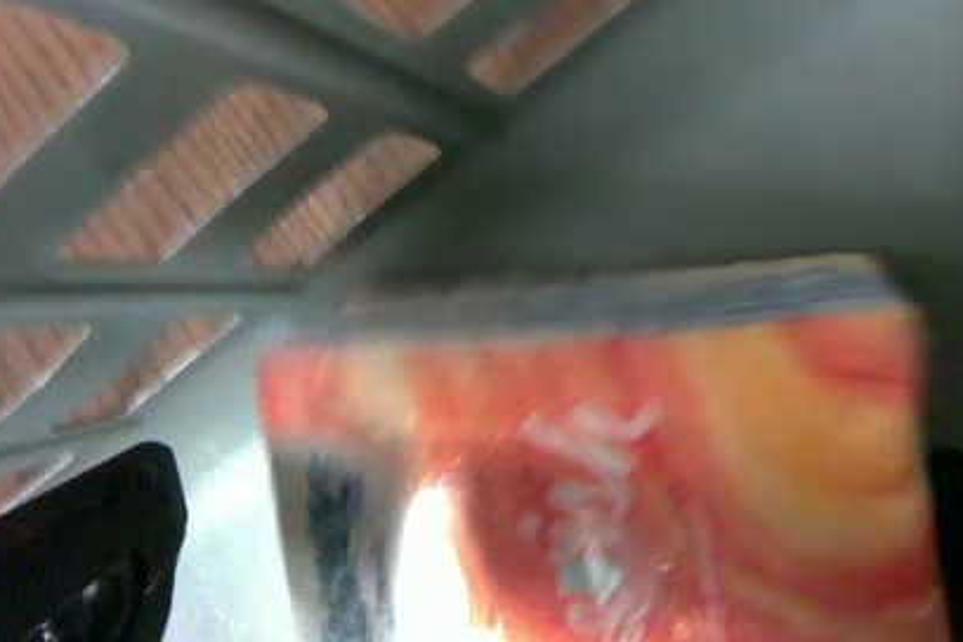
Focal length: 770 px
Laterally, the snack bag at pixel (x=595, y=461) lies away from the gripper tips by 0.006 m to the right.
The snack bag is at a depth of 0.073 m.
